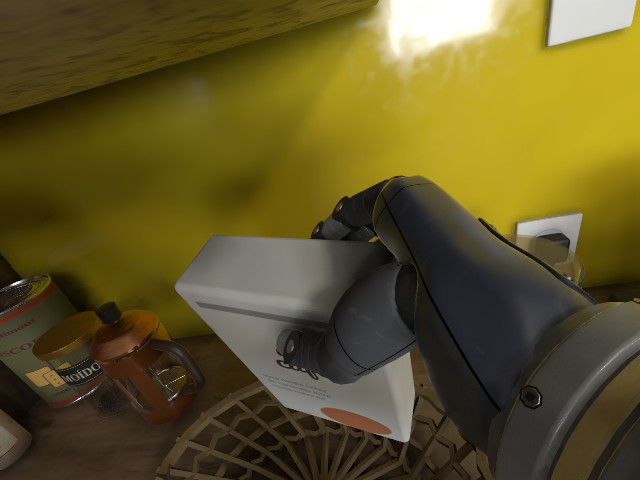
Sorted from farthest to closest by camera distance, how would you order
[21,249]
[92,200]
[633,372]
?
[21,249]
[92,200]
[633,372]

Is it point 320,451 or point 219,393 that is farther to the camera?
point 219,393

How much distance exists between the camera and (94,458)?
432 mm

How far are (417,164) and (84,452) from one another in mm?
619

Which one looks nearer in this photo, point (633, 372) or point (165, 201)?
point (633, 372)

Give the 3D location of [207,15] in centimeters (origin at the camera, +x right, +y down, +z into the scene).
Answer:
(-6.8, -13.6, 18.8)

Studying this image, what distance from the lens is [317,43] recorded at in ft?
1.149

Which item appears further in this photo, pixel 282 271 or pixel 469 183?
pixel 469 183

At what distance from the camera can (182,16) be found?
0.576 ft

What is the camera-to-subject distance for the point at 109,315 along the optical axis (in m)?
0.395

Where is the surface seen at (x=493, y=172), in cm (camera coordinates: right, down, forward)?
(23.0, -8.9, 41.0)

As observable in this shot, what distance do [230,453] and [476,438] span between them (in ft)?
1.274

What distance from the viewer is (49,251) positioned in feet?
1.723

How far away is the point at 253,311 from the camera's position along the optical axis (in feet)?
0.574

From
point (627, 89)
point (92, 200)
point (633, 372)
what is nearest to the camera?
point (633, 372)

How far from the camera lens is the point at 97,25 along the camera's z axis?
151mm

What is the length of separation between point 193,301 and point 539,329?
0.590 feet

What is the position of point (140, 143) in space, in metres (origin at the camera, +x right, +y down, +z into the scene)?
(-0.244, -0.131, 0.421)

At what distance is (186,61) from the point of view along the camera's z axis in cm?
36.8

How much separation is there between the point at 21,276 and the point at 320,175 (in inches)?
22.68

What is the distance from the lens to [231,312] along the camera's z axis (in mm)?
186

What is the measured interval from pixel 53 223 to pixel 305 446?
510 millimetres

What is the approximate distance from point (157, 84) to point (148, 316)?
304 mm
